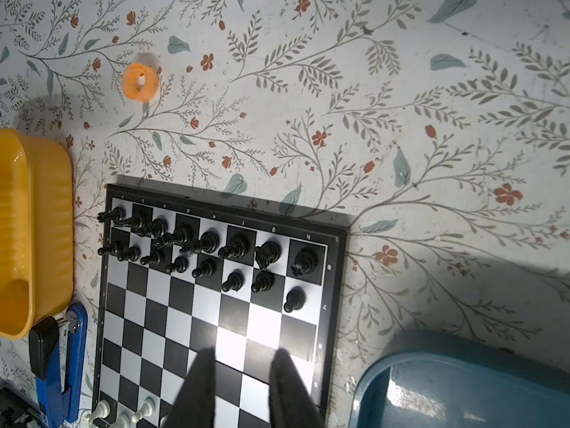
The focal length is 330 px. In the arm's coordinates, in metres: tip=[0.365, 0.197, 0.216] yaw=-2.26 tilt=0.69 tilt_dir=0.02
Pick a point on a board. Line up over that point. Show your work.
Board: pixel (168, 315)
Where the gripper would land: (355, 253)
Gap right in the image ≈ -0.191 m
Gap up in the image ≈ -0.073 m
Image right, in the arm's axes = (cos(yaw), sin(yaw)) = (cos(-2.26), sin(-2.26)) = (-0.636, -0.772)
Image up, in the arm's axes = (-sin(yaw), cos(yaw)) = (0.772, -0.636)
Move = gap right × image right + gap up × image up = -0.191 × (-0.636, -0.772) + (-0.073) × (0.772, -0.636) = (0.065, 0.194) m
Goal = tip + move = (0.365, 0.197) + (0.065, 0.194) = (0.430, 0.391) m
Length of the move = √(0.065² + 0.194²) = 0.205 m
Lined up before moving (within 0.02 m)? 0.205 ≥ 0.02, so no
